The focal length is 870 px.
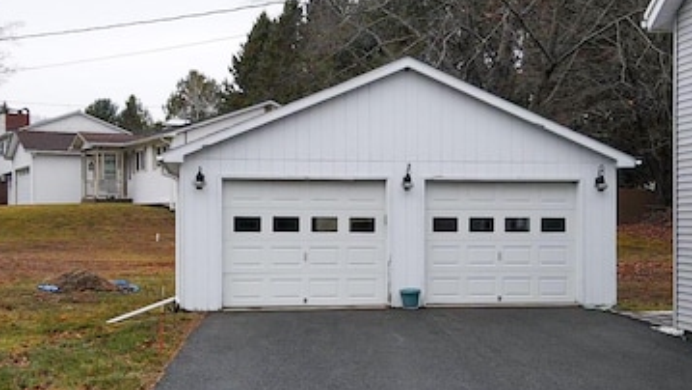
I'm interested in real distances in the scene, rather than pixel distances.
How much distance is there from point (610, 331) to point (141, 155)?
2806 centimetres

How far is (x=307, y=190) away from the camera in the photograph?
48.8 ft

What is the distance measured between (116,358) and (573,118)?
2090 centimetres

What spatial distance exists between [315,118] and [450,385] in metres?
6.87

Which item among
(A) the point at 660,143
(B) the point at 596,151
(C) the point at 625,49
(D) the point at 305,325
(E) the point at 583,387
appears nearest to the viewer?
(E) the point at 583,387

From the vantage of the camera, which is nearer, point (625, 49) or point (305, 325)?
point (305, 325)

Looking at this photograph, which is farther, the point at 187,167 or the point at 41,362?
the point at 187,167

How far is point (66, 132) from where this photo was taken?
159 ft

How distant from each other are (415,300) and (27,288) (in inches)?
326

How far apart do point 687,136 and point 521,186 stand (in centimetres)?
363

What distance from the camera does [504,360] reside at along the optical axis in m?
10.4

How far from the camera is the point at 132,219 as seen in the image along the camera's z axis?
1295 inches

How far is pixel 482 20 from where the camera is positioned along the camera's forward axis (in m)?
27.9

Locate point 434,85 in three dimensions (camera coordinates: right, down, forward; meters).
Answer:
(1.56, -1.90, 15.24)

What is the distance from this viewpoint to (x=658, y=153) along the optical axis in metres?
33.5

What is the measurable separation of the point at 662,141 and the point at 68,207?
23463 mm

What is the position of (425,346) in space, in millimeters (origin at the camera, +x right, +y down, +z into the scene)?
(1031, 1971, 11261)

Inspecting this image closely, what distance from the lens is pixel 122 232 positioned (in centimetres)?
3085

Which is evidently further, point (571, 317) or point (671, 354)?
point (571, 317)

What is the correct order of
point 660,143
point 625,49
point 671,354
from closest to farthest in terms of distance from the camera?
1. point 671,354
2. point 625,49
3. point 660,143

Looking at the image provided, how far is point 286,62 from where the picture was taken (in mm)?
50346

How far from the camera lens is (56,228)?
3140cm

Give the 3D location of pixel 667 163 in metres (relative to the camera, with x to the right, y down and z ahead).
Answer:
(13.39, -1.32, 35.85)
